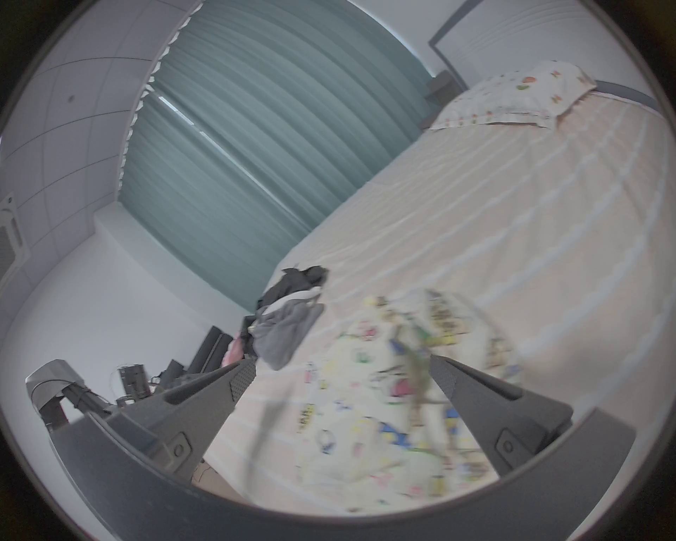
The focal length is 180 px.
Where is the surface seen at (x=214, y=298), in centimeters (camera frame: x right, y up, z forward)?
(-169.3, -37.5, 221.5)

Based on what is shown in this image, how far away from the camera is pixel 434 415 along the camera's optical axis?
12.8cm

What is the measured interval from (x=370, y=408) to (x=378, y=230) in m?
0.459

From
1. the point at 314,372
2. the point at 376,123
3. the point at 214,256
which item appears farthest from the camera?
the point at 214,256

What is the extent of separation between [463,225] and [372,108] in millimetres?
1369

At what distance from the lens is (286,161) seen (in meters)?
1.334

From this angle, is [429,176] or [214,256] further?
[214,256]

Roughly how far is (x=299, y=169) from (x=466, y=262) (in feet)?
4.876

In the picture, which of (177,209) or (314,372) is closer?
(314,372)

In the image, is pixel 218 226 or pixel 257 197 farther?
pixel 218 226

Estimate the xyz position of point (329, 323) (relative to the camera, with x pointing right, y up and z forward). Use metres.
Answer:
(-0.019, -0.120, 0.407)

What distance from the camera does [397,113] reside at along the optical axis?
1103 mm

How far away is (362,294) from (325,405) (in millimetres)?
228

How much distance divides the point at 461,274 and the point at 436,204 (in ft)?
0.747

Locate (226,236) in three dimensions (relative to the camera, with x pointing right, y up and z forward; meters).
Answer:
(-1.201, 0.378, 1.763)

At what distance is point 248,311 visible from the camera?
97.63 inches

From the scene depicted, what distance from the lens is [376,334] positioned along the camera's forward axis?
0.605 feet

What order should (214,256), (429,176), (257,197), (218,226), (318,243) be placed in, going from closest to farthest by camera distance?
(429,176)
(318,243)
(257,197)
(218,226)
(214,256)

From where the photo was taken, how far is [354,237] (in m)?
0.643

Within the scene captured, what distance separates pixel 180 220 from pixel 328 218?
182.6 centimetres

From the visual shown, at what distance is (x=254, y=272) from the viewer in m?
2.026

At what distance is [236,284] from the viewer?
216.4 centimetres

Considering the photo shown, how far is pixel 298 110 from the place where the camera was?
1.087 metres
